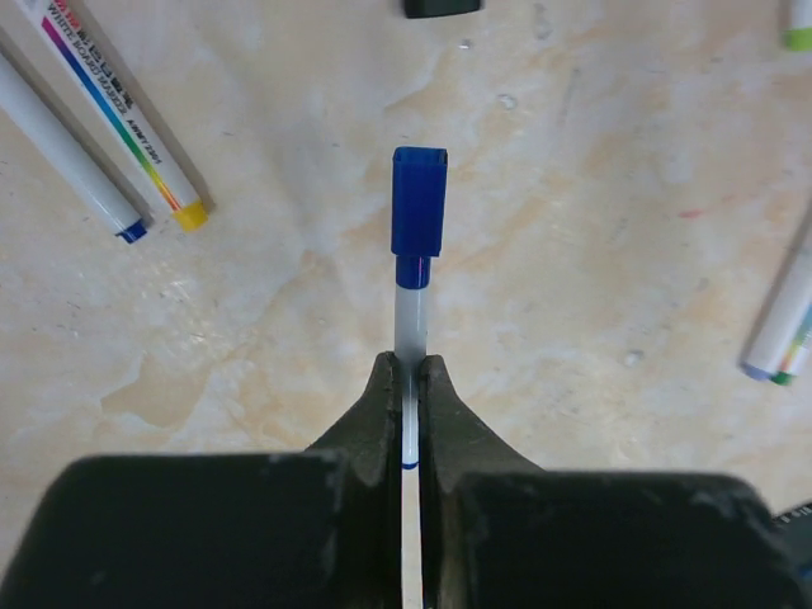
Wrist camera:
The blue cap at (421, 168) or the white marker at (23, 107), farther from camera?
the white marker

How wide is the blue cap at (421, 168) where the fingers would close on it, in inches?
0.4in

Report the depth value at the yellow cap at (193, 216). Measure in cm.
15.5cm

